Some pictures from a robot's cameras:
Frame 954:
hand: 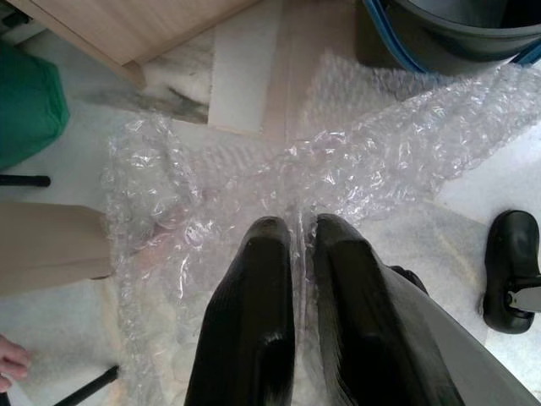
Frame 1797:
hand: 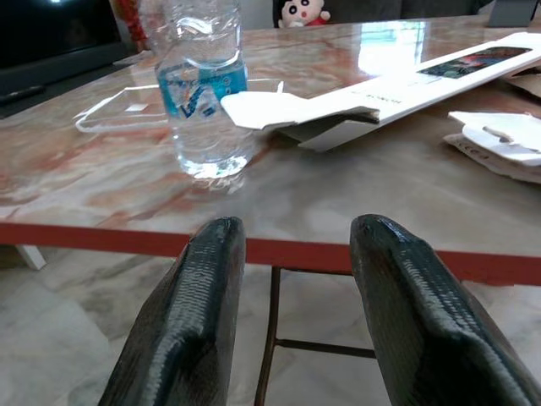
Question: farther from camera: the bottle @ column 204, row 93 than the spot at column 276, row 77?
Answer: No.

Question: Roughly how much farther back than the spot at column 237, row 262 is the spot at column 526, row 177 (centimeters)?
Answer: 9.9 cm.

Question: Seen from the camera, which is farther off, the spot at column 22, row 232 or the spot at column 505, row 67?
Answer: The spot at column 505, row 67.

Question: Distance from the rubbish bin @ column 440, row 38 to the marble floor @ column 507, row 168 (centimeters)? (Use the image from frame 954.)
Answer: 32.0 cm.

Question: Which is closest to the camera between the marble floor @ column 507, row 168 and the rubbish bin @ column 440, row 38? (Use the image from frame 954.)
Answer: The rubbish bin.

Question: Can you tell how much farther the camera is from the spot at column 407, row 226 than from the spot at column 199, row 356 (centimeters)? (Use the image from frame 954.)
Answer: 52.4 cm.

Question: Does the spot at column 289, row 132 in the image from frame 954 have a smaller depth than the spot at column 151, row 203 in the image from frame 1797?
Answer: No.

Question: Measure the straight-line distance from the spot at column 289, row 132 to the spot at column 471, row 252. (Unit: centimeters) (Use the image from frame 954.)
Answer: 37.6 cm.

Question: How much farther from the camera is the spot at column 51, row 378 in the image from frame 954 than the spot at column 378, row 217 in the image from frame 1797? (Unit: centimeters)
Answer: 66.6 cm.

